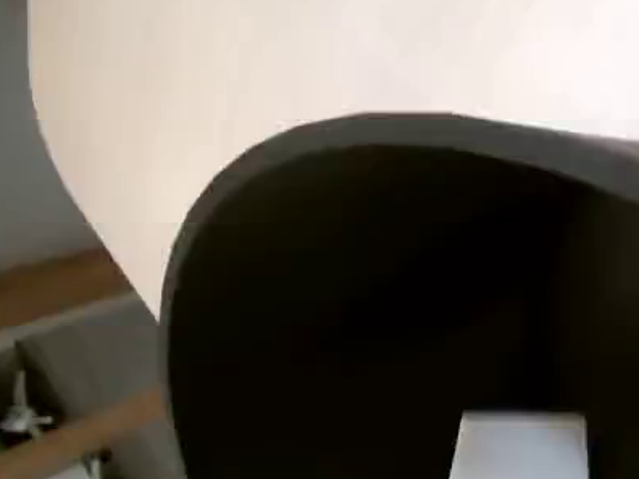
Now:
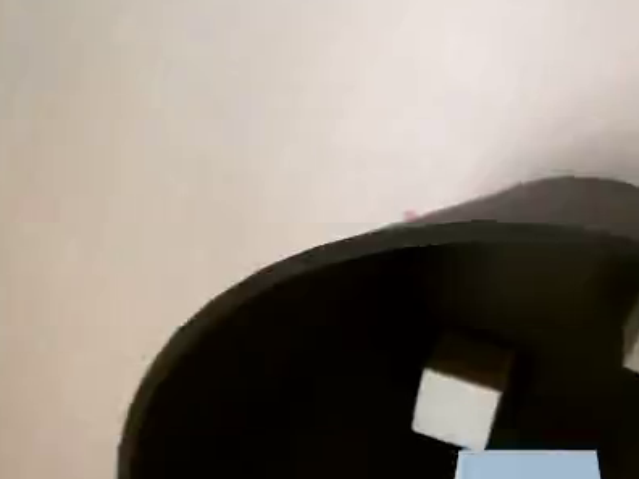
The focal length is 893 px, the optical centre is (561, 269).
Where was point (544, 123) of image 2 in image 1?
out of view
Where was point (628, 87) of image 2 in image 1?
out of view
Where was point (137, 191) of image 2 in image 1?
[320, 76]
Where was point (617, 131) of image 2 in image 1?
out of view
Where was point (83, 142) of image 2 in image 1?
[276, 16]
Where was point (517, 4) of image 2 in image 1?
out of view
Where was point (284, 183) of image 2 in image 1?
[465, 97]
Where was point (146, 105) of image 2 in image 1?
out of view
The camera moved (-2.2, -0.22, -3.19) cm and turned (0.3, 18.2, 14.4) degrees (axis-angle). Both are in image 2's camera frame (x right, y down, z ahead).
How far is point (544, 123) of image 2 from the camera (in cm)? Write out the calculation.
Match in image 1: out of view, so can't triangulate
Depth by eye: about 19.4 cm
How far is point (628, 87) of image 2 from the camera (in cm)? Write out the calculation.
Match in image 1: out of view, so can't triangulate
Depth by eye: about 18.7 cm
